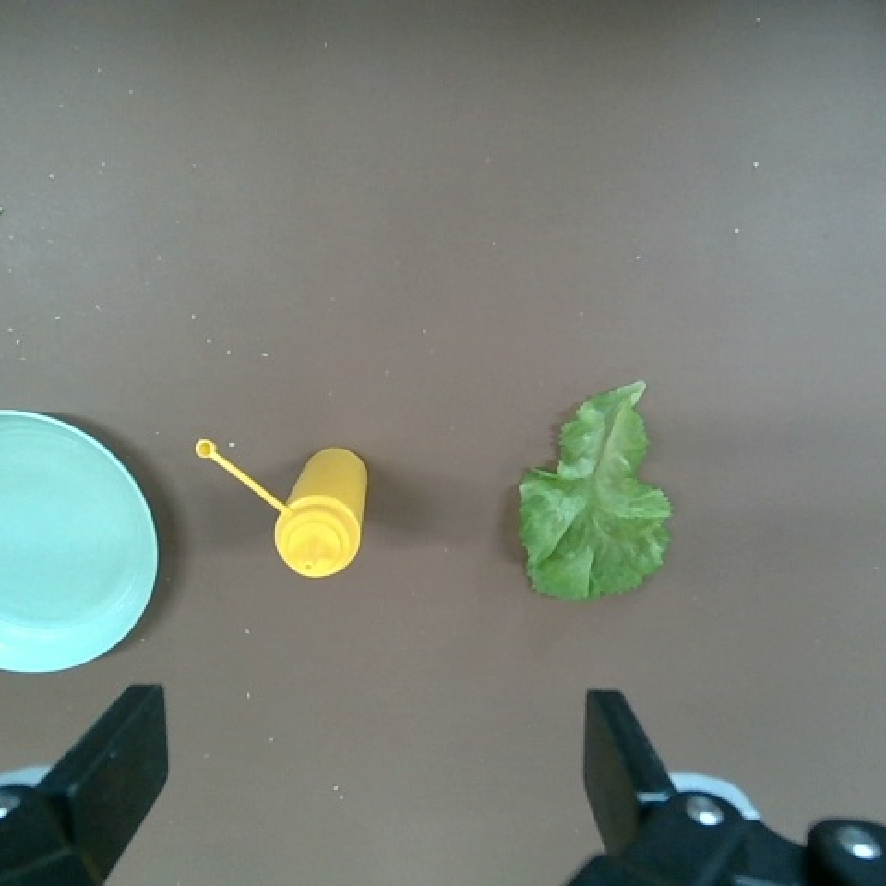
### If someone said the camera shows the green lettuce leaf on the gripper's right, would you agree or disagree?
agree

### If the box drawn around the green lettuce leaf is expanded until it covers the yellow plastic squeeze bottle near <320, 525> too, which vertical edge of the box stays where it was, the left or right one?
right

